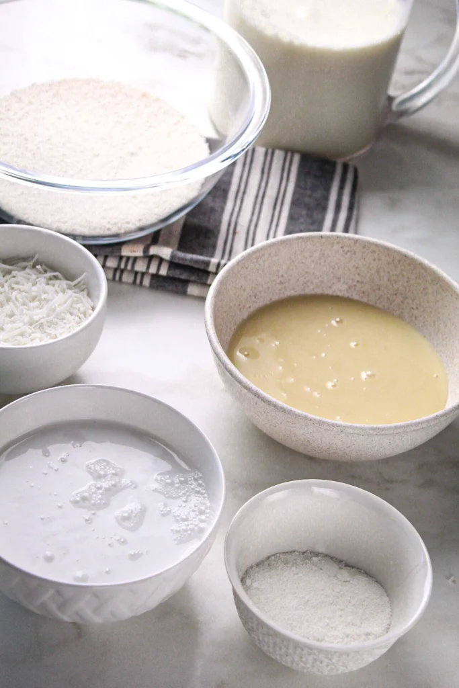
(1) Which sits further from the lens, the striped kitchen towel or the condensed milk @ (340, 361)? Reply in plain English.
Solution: Of the condensed milk @ (340, 361) and the striped kitchen towel, the camera is farther from the striped kitchen towel.
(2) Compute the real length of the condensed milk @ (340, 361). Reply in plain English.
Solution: Measured along its longest side, the condensed milk @ (340, 361) is about 4.8 in.
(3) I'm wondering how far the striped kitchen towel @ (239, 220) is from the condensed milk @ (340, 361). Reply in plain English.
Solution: A string stretched from the condensed milk @ (340, 361) to the striped kitchen towel @ (239, 220) would measure 7.3 in.
